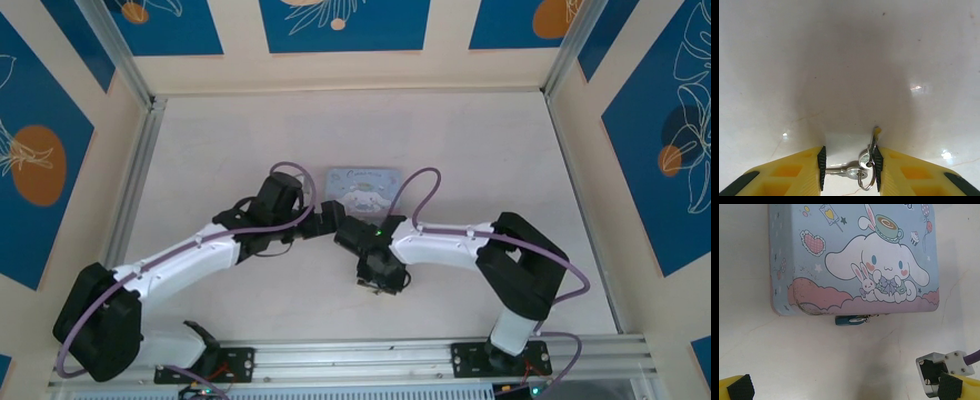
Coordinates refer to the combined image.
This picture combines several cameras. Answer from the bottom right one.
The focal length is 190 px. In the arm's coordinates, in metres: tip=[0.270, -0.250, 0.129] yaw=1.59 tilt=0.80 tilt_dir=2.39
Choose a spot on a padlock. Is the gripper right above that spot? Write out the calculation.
Padlock: pixel (850, 320)
Going straight down, the gripper lands at: (777, 359)
Gap right in the image ≈ 0.067 m
Gap up in the image ≈ 0.039 m
Image right, in the arm's axes = (cos(yaw), sin(yaw)) = (cos(1.59), sin(1.59)) = (-0.019, 1.000)
Image up, in the arm's axes = (-sin(yaw), cos(yaw)) = (-1.000, -0.019)
Move = gap right × image right + gap up × image up = 0.067 × (-0.019, 1.000) + 0.039 × (-1.000, -0.019) = (-0.040, 0.066) m
New position = tip + move = (0.270, -0.250) + (-0.040, 0.066) = (0.230, -0.184) m
Distance to move = √((-0.040)² + 0.066²) = 0.077 m
Lined up (within 0.02 m)? 0.077 ≥ 0.02, so no
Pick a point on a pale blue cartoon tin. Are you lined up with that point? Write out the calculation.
Pale blue cartoon tin: pixel (850, 257)
Going straight down, the gripper lands at: (777, 359)
Gap right in the image ≈ 0.033 m
Gap up in the image ≈ 0.084 m
Image right, in the arm's axes = (cos(yaw), sin(yaw)) = (cos(1.59), sin(1.59)) = (-0.019, 1.000)
Image up, in the arm's axes = (-sin(yaw), cos(yaw)) = (-1.000, -0.019)
Move = gap right × image right + gap up × image up = 0.033 × (-0.019, 1.000) + 0.084 × (-1.000, -0.019) = (-0.085, 0.031) m
New position = tip + move = (0.270, -0.250) + (-0.085, 0.031) = (0.185, -0.219) m
Distance to move = √((-0.085)² + 0.031²) = 0.090 m
Lined up (within 0.02 m)? 0.090 ≥ 0.02, so no
